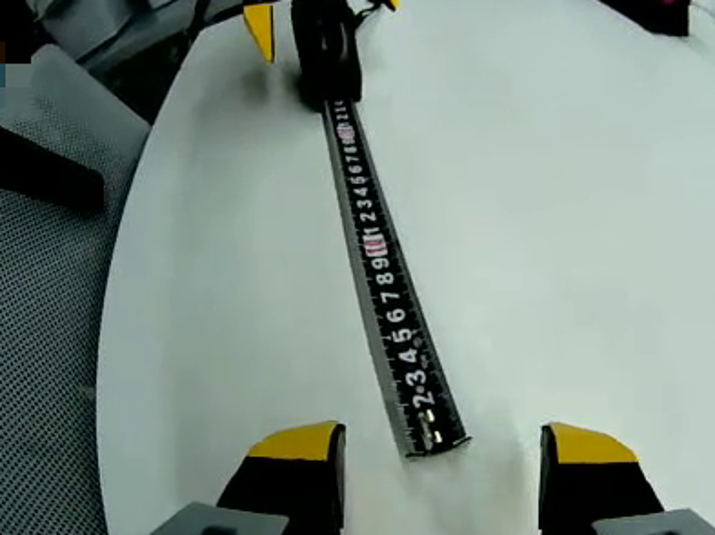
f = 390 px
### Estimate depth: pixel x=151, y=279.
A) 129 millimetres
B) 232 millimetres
B

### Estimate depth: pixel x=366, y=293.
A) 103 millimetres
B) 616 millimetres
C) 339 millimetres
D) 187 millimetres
D

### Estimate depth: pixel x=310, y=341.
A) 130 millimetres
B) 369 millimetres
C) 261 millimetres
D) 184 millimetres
D

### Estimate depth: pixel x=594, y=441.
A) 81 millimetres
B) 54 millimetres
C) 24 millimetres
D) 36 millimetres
A

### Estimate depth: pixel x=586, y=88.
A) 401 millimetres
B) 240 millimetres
B

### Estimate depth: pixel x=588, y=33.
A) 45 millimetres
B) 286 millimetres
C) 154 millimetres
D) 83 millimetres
B

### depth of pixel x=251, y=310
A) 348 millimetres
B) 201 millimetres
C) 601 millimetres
B

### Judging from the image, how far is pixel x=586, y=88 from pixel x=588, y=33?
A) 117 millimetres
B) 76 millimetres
A

